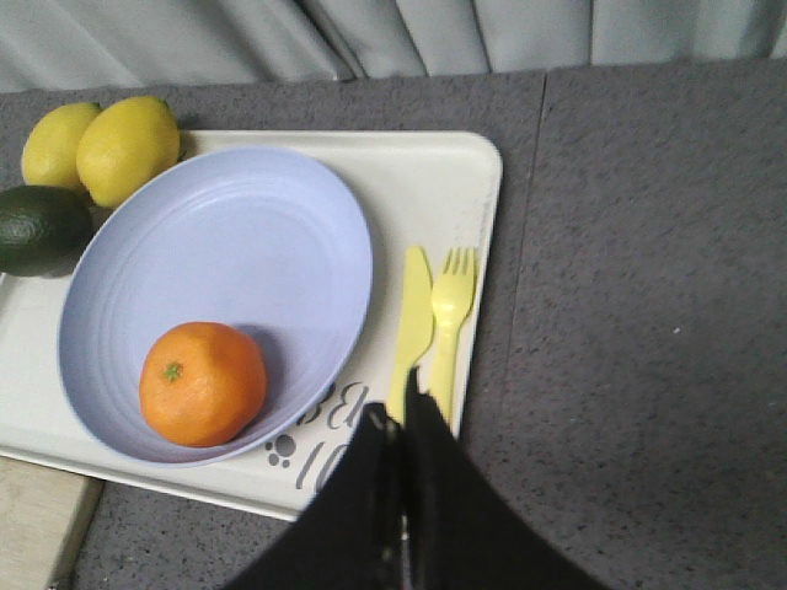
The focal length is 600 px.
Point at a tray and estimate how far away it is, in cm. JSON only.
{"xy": [424, 187], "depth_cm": 42.4}
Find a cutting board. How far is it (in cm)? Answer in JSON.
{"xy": [47, 504], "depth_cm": 37.4}
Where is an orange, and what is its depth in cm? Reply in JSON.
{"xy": [203, 381], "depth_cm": 33.0}
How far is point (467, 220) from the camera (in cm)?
40.5
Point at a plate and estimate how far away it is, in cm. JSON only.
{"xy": [247, 239], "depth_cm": 44.5}
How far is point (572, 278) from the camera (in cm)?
37.4
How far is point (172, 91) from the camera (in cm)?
53.8
